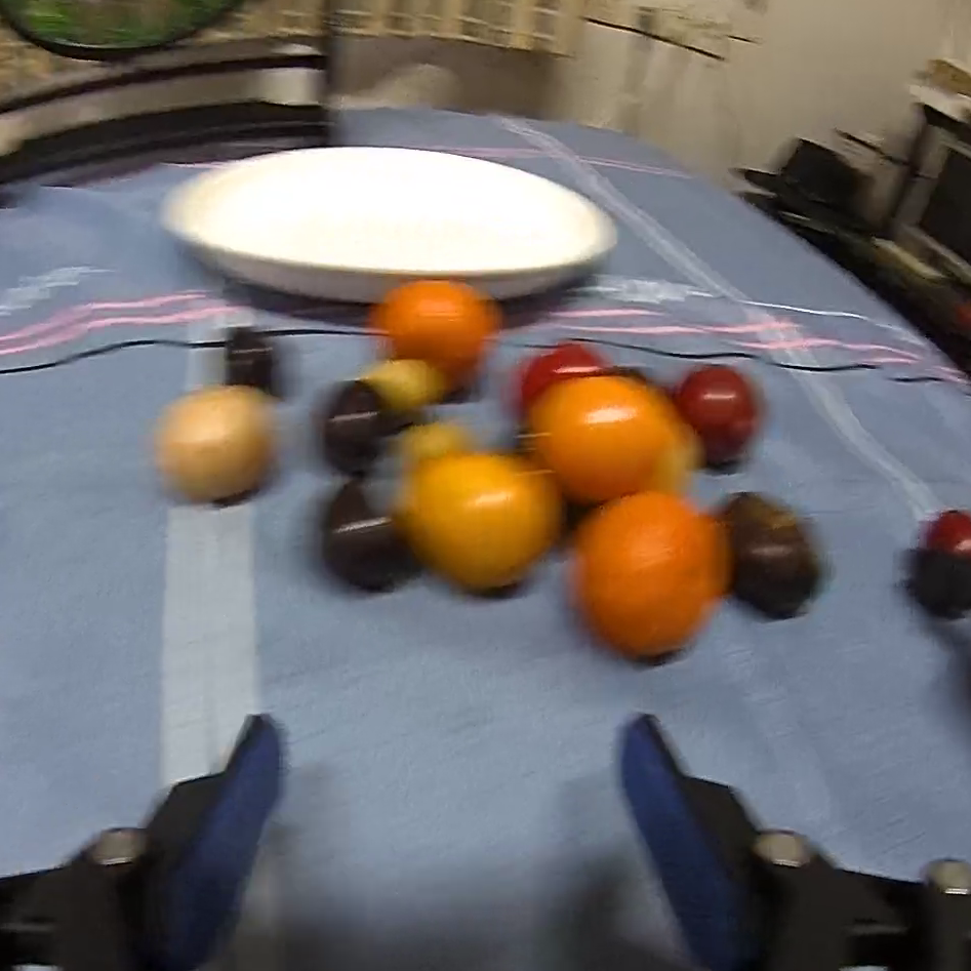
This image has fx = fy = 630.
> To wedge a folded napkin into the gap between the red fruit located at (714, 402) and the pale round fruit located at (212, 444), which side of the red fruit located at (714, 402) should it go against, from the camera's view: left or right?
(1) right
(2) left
2
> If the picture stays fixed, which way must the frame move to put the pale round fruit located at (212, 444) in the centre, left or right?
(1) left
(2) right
1
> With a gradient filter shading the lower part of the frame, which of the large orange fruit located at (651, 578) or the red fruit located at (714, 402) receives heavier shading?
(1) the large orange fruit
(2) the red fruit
1
